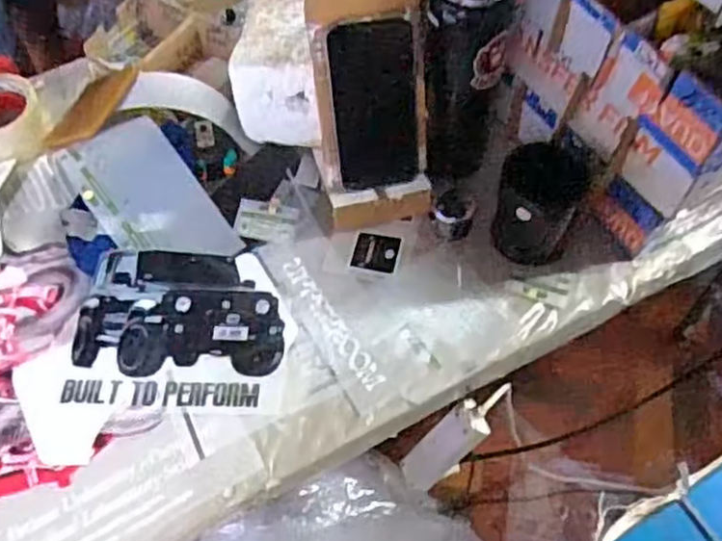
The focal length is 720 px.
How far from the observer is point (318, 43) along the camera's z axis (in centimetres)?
64.4

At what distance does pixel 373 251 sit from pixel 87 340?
304 millimetres

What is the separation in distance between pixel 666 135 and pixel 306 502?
0.51 metres

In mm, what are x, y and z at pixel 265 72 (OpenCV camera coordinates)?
(-99, -205, 741)

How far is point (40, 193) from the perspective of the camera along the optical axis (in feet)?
2.68

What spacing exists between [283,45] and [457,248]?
0.933ft

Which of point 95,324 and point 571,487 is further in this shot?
point 571,487

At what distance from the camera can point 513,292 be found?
2.404 feet

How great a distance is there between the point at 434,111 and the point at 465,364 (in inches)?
10.11

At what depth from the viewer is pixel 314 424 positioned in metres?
0.66

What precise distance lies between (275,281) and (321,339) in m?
0.08

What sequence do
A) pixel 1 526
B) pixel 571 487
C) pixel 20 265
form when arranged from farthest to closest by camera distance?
pixel 571 487 → pixel 20 265 → pixel 1 526

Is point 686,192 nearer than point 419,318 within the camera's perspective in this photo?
Yes

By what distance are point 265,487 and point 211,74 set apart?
52.1 centimetres

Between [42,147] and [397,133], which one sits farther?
[42,147]

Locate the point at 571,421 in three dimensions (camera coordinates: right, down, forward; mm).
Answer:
(432, 310, 1470)

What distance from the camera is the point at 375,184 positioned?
0.73 m

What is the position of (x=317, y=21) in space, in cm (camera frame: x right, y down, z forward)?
(-3.8, -22.0, 63.3)

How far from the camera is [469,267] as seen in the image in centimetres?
75.6

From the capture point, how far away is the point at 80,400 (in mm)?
681

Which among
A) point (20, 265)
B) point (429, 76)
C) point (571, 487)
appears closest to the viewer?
point (429, 76)

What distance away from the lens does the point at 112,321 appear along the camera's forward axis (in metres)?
0.72

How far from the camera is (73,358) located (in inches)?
27.68
